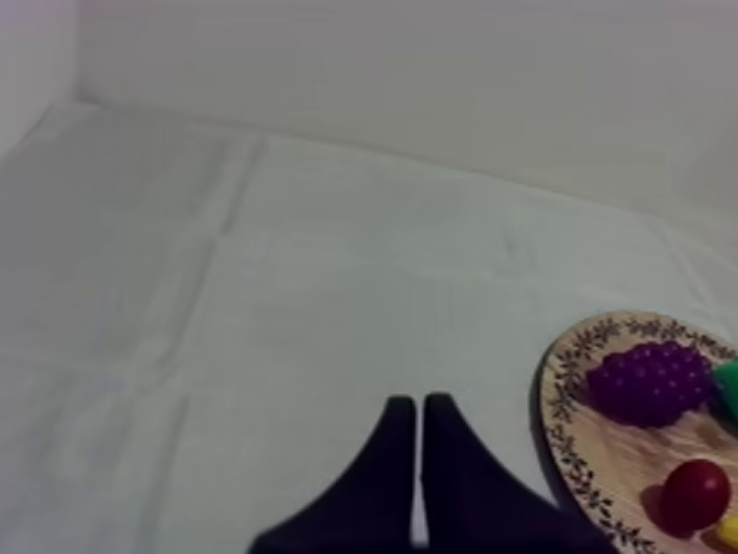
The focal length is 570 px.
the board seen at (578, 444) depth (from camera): 36.1cm
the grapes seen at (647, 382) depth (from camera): 37.2cm
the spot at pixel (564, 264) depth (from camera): 56.4cm
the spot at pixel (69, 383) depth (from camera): 31.9cm
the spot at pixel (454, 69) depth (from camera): 63.0cm
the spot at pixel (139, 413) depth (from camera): 31.5cm
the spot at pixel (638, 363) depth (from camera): 38.3cm
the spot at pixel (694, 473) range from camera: 30.7cm
